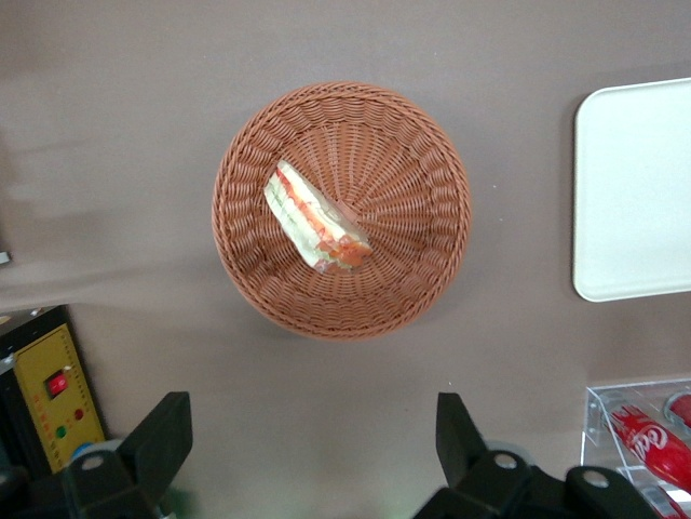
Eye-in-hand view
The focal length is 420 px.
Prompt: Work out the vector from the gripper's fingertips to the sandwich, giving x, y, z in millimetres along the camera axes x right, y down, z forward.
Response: (-23, -95, 258)

